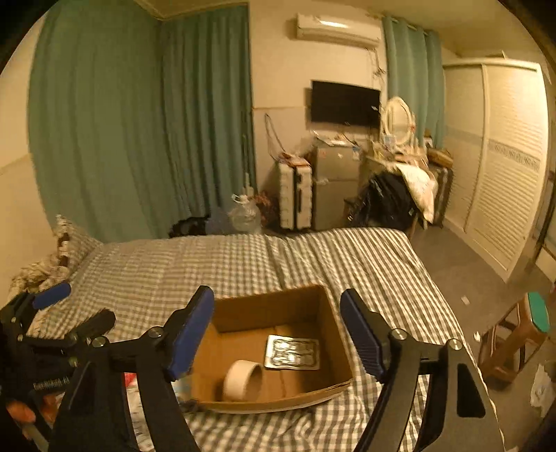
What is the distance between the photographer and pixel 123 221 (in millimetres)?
1222

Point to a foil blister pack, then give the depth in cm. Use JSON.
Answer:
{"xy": [292, 352], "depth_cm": 35.6}

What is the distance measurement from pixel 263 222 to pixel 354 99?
152.3cm

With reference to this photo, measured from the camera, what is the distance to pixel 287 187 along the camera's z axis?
69.92 inches

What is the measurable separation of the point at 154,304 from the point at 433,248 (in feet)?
7.25

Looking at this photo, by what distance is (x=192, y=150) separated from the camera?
1.99m

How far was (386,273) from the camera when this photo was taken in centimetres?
50.3

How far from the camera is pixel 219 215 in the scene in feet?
6.90

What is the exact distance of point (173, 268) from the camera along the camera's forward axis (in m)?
0.56

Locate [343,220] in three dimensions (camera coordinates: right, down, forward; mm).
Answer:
(624, -121, 1964)

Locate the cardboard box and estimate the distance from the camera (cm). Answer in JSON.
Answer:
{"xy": [264, 313], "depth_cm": 38.1}

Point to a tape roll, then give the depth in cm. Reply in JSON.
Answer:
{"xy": [242, 380], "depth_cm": 24.6}

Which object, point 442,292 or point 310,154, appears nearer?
point 442,292

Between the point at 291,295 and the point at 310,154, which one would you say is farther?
the point at 310,154

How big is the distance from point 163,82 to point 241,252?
2.16 meters

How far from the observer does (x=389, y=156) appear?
1.82m

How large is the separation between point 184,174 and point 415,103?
2716 mm

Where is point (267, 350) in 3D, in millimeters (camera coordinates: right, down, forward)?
(-18, 221, 362)

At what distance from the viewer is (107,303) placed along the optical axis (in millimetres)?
434

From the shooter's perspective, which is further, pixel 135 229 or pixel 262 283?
pixel 135 229

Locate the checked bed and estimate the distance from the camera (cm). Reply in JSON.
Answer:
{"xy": [208, 264], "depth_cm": 57.4}
